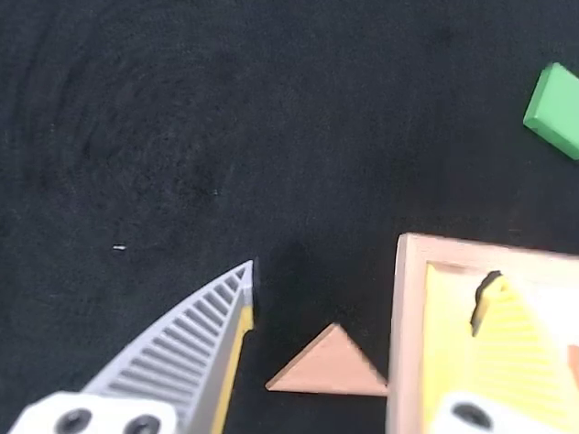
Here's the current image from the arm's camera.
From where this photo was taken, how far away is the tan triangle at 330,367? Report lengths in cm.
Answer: 16.1 centimetres
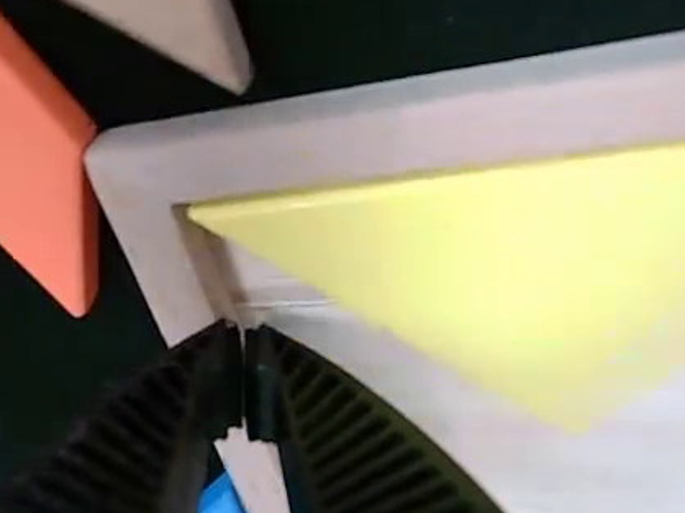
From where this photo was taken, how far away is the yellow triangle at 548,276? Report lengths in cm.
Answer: 11.6 centimetres
